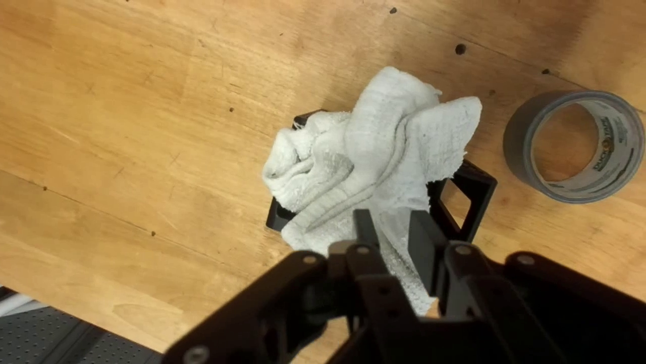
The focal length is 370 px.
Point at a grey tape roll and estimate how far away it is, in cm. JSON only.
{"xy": [612, 147], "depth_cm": 32.3}
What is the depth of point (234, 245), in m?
0.412
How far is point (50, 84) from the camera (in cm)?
39.1
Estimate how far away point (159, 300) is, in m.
0.441
